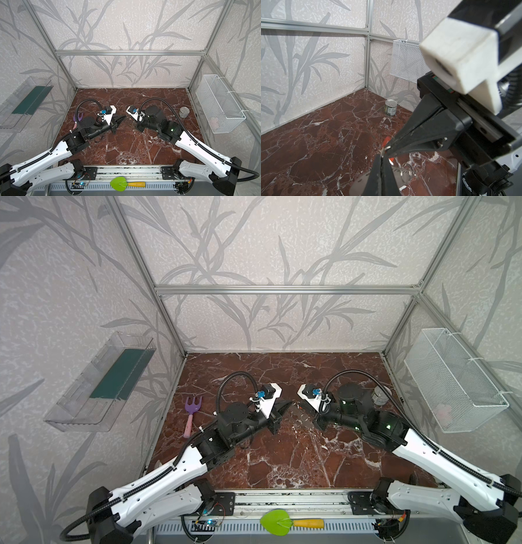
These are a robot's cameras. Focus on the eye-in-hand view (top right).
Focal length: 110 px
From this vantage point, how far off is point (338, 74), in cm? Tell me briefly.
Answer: Point (338, 74) has a depth from the camera of 68.4 centimeters.
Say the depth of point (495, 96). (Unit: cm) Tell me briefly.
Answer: The image puts point (495, 96) at a depth of 8.2 centimeters.
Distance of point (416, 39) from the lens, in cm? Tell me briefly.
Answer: Looking through the camera, point (416, 39) is about 64.8 centimeters away.
